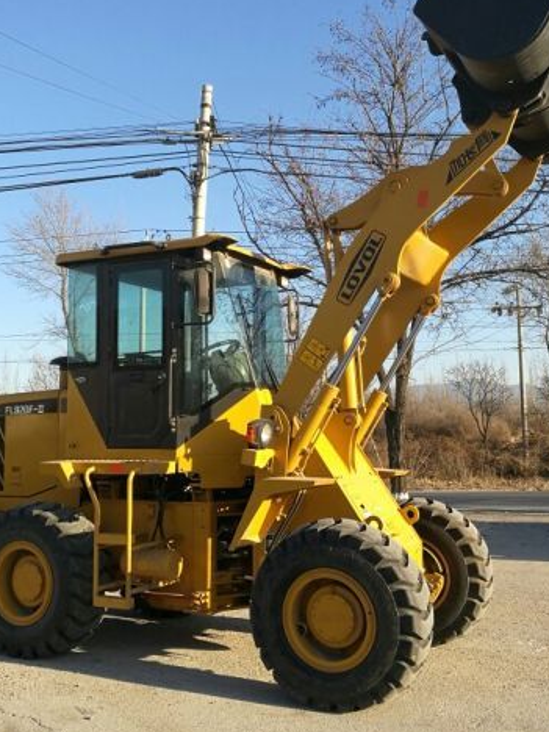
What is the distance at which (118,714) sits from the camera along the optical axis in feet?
18.6

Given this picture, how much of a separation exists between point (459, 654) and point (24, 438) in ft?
13.5

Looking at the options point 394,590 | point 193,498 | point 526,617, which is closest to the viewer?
point 394,590

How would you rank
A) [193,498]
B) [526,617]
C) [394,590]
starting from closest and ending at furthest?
[394,590], [193,498], [526,617]

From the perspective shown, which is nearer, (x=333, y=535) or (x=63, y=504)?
(x=333, y=535)

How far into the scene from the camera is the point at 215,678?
21.4 ft

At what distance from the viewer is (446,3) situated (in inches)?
231

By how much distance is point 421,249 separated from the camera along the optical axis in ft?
22.0

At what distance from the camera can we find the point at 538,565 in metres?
11.3

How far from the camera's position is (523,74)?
5.58m

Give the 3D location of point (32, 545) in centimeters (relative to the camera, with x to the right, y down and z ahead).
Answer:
(-189, 139, 696)

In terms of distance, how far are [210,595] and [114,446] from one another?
1.42 metres

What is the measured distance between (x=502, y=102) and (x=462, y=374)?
39.5 m

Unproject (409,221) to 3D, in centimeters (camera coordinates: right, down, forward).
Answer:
(96, -103, 634)

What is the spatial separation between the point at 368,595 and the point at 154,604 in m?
2.13

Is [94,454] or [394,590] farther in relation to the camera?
[94,454]

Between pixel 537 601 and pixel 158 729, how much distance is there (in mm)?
4994

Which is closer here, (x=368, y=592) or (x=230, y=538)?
(x=368, y=592)

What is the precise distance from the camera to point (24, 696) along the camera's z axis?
19.7 feet

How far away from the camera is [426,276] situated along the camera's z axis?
22.3 ft

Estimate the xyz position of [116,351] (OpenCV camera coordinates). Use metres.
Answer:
(-1.30, -0.12, 7.30)

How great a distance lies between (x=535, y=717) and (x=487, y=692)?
53cm

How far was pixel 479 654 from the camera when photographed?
7026mm
